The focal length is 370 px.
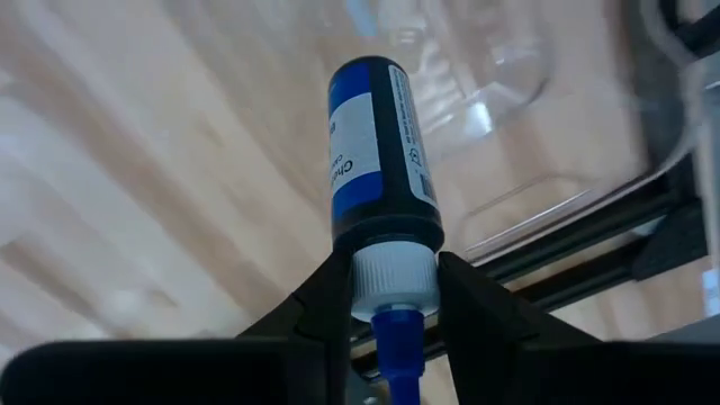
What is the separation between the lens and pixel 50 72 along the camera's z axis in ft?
0.768

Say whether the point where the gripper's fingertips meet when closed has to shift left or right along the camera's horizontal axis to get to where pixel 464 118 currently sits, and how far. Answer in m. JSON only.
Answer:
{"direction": "right", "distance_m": 0.063}

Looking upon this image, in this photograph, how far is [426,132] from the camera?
0.264 m

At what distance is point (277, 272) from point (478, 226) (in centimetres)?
17.6

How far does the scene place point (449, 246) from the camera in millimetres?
312

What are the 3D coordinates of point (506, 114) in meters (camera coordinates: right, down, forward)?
(0.104, -0.065, 0.260)

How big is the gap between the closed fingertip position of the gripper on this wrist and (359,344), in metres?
0.258

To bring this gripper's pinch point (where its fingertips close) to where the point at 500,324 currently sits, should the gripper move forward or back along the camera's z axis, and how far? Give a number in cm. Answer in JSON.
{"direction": "back", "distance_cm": 4.6}

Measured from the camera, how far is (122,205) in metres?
0.281

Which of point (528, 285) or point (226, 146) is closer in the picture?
point (226, 146)

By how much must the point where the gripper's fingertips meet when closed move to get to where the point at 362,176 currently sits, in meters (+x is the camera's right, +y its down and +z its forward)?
(-0.010, -0.027, 0.000)

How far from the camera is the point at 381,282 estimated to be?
0.094 meters

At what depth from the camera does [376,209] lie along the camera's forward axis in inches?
4.01

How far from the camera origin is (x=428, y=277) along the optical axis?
9.7 centimetres

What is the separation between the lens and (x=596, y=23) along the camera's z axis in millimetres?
233

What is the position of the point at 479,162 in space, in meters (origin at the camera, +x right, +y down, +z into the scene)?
(0.090, -0.032, 0.276)

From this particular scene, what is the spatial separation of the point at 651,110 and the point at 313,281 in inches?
11.33

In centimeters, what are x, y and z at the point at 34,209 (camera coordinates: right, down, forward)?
(-25.3, 0.4, 28.0)

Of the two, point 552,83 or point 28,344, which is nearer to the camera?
point 552,83

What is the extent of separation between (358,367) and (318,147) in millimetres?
217

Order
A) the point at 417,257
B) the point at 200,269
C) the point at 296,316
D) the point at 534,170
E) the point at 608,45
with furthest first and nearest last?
the point at 200,269 → the point at 534,170 → the point at 608,45 → the point at 417,257 → the point at 296,316

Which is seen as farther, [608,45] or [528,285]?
[528,285]

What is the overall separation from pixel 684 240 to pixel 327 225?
0.938 ft

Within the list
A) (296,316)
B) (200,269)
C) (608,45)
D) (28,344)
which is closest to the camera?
(296,316)

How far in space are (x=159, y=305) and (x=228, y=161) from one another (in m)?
0.163

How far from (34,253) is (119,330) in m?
0.099

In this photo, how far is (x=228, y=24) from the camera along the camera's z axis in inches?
8.88
